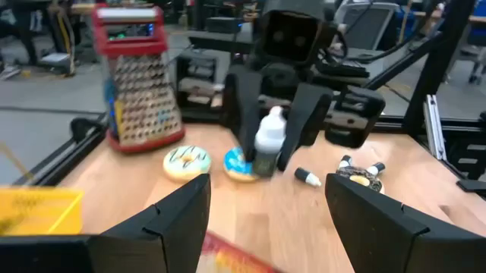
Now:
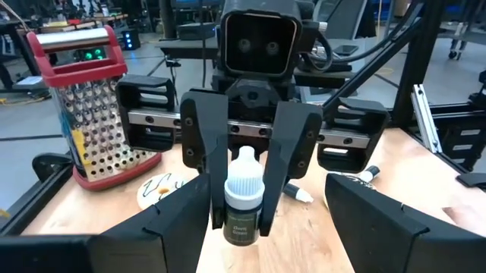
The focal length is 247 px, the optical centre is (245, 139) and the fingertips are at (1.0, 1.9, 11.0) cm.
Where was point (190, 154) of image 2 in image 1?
[226, 116]
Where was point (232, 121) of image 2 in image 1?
[261, 95]
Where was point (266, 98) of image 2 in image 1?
[290, 80]
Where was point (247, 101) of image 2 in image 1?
[275, 81]
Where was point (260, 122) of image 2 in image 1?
[283, 98]
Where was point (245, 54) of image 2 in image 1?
[278, 43]
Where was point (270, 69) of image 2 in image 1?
[296, 57]
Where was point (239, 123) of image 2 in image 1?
[266, 98]
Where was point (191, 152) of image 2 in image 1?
[227, 115]
